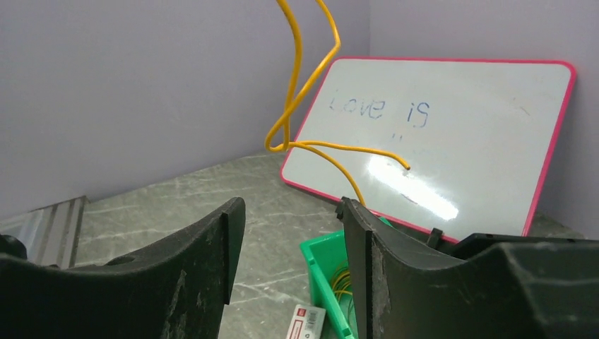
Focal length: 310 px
* **camera-to-point at (223, 128) distance (centimetres):** 70.3
* **lens-to-point at (116, 104) distance (centimetres):** 58.4
* **which nearer the point at (533, 163) vs the point at (295, 167):** point at (533, 163)
* **distance the point at (503, 52) to the point at (116, 104) (centimetres):** 69.8
* **measured depth of the point at (114, 208) (centimetres):** 59.2
